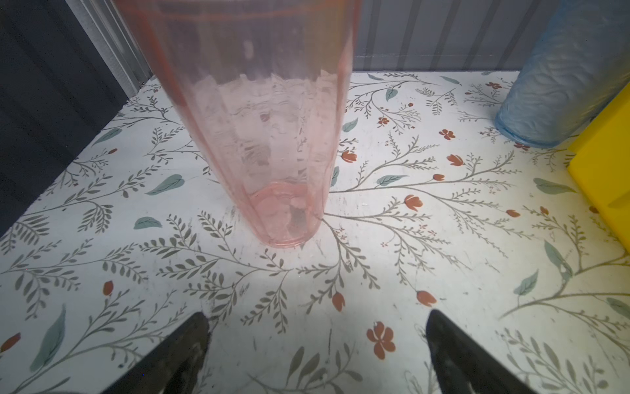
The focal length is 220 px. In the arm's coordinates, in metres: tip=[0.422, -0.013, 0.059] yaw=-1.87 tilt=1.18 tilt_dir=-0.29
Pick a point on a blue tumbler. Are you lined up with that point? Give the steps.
Blue tumbler: pixel (574, 74)
Going straight down, the gripper lands at: (315, 346)
Error right in the image ≈ 0.217 m
Error up in the image ≈ 0.167 m
Image right, in the arm's axes = (cos(yaw), sin(yaw)) = (cos(-1.87), sin(-1.87)) = (-0.295, -0.956)
Image up, in the arm's axes = (-sin(yaw), cos(yaw)) = (0.956, -0.295)
Move = error right × image right + error up × image up = 0.217 × (-0.295, -0.956) + 0.167 × (0.956, -0.295) = (0.096, -0.257) m
Target = tip + move = (0.422, -0.013) + (0.096, -0.257) = (0.518, -0.270) m
Distance to move = √(0.096² + (-0.257)²) = 0.274 m
Lined up (within 0.02 m)? 0.274 ≥ 0.02, so no
